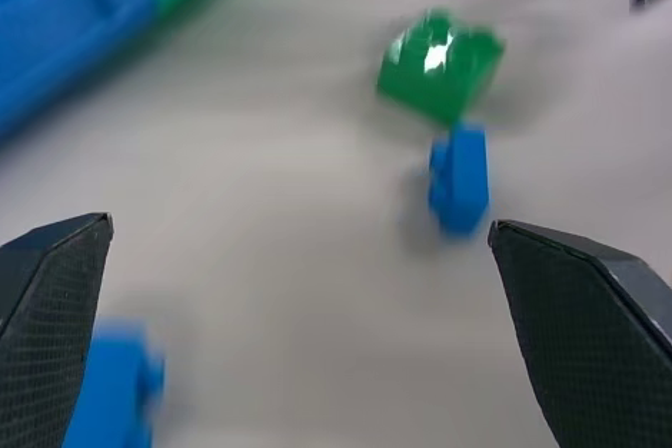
Which side should I shove the small green two-stud plastic brick at pixel (x=439, y=63) from, left or right, so it slides out of the frame across the more distant side edge? -> right
If this picture were projected onto a translucent screen, which side would the small green two-stud plastic brick at pixel (x=439, y=63) be on for someone watching from behind it: right or left? -> left
